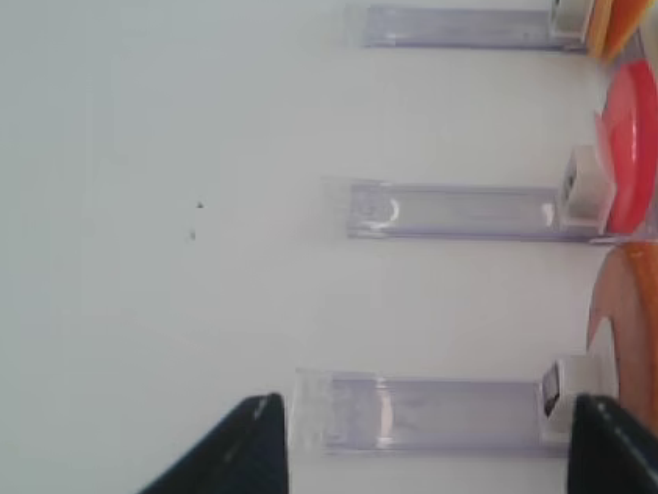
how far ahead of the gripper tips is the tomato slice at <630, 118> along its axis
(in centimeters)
23 cm
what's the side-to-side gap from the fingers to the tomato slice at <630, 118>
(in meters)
0.09 m to the right
